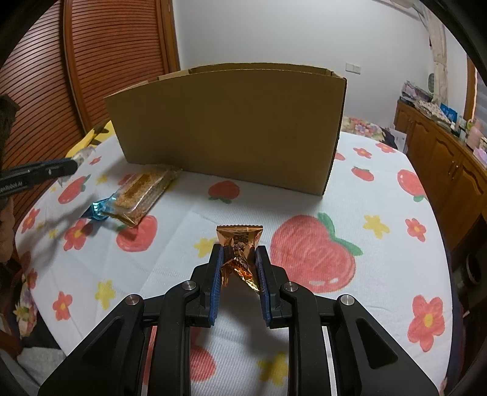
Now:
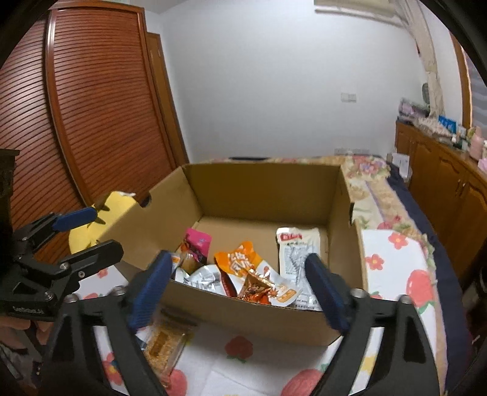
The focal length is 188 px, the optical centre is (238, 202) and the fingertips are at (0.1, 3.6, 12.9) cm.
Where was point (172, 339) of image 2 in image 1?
[153, 179]
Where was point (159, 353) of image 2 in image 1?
[135, 193]
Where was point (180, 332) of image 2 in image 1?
[162, 171]
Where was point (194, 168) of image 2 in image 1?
[199, 69]
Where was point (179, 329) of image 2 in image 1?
[163, 169]
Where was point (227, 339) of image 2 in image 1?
[213, 183]
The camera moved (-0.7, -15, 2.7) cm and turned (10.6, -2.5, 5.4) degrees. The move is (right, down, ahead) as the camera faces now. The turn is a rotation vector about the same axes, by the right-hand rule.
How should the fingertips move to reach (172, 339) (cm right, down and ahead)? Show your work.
Match in image 1: (153, 179)
Lens distortion: too large to triangulate
Depth by eye ≈ 17.6 cm
Right of the camera ≈ -8.2 cm
Down from the camera ≈ 16.9 cm
Offset = (right, down, depth) − fingertips = (-8.2, 16.9, 17.6) − (0.1, 3.6, 12.9) = (-8.3, 13.3, 4.7) cm
Is that point where the fingertips would close? no
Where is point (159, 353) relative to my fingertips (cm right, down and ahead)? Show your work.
Match in image 1: (135, 193)
Lens distortion: too large to triangulate
Depth by eye ≈ 15.8 cm
Right of the camera ≈ -9.6 cm
Down from the camera ≈ 18.5 cm
Offset = (right, down, depth) − fingertips = (-9.6, 18.5, 15.8) − (0.1, 3.6, 12.9) = (-9.7, 14.9, 2.9) cm
Is that point where the fingertips would close? no
